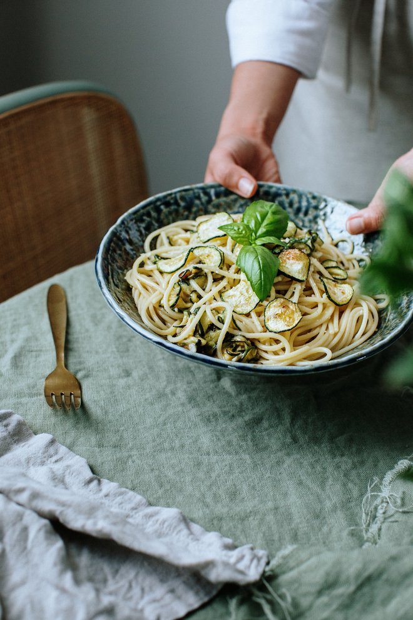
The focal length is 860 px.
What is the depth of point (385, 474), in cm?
66.9
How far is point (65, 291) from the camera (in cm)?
84.0
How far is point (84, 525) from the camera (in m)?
0.602
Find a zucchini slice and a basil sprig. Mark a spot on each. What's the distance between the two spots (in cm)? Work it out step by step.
Zucchini slice: at (281, 315), depth ≈ 72.8 cm
Basil sprig: at (255, 240), depth ≈ 75.1 cm
Gap across the image ≈ 6.8 cm
Depth gap = 75.1 - 72.8 = 2.3 cm
Distance = √(gap across the image² + depth gap²) = √(6.8² + 2.3²) = 7.2 cm
